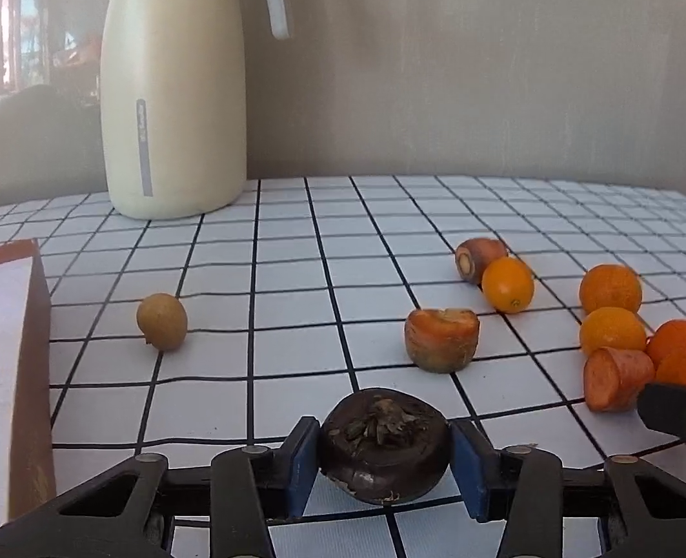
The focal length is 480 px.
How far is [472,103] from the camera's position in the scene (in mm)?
526

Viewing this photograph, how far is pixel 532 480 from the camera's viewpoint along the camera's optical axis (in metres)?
0.081

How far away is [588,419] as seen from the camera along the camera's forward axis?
0.193 metres

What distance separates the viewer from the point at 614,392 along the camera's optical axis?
0.596ft

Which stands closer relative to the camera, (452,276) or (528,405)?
(528,405)

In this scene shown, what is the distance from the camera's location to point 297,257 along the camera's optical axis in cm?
33.6

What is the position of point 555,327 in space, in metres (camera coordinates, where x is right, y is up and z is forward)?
(0.124, -0.027, 0.261)

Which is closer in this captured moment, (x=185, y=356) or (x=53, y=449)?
(x=53, y=449)

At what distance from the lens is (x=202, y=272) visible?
314 mm

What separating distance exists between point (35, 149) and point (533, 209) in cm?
56.2

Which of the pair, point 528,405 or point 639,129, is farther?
point 639,129

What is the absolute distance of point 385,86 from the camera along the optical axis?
50.7 cm

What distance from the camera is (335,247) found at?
353 millimetres

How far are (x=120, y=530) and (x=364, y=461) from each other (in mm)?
77

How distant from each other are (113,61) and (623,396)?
1.390 ft

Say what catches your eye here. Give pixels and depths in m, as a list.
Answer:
- dark fruit (384, 453): 0.129 m

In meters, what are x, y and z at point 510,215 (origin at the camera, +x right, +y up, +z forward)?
(0.154, 0.061, 0.428)

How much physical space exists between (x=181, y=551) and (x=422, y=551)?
0.265 feet
